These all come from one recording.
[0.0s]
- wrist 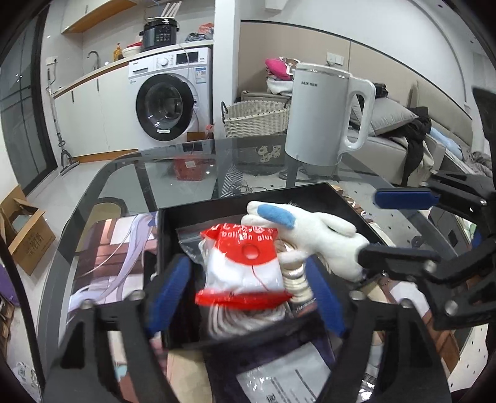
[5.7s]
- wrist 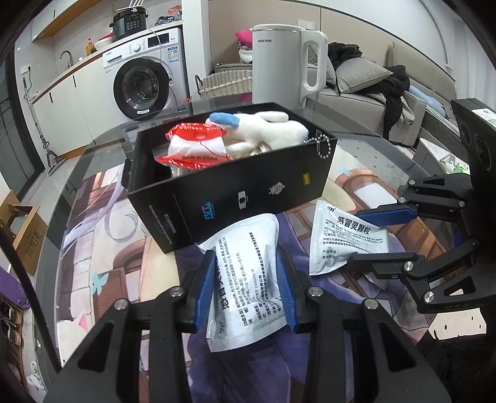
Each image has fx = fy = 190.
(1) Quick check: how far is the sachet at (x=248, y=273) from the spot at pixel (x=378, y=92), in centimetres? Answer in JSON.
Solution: {"estimate_cm": 164.5}
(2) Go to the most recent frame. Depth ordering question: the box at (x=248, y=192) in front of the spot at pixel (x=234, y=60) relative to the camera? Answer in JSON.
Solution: {"estimate": true}
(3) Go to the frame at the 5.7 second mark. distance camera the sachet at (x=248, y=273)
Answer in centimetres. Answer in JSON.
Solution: {"estimate_cm": 11.0}
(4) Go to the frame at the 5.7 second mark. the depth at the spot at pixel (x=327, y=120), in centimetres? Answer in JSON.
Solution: {"estimate_cm": 38.9}
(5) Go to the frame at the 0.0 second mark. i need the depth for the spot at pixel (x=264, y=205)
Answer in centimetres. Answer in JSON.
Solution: {"estimate_cm": 15.8}
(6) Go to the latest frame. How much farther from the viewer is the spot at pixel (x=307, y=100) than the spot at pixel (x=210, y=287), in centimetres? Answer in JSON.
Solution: {"estimate_cm": 39.1}
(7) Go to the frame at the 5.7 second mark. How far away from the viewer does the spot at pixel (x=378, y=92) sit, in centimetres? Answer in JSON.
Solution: {"estimate_cm": 101.4}
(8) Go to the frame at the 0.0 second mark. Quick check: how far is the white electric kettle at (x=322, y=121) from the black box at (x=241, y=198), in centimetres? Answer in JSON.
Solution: {"estimate_cm": 29.2}
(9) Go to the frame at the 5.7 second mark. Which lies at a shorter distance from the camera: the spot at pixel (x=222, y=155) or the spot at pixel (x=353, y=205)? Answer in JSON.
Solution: {"estimate": "spot at pixel (x=222, y=155)"}
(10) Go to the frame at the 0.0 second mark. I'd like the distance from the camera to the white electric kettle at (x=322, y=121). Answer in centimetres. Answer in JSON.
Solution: {"estimate_cm": 35.0}
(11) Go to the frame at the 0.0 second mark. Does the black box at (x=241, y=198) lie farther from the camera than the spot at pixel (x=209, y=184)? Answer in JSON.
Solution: {"estimate": false}
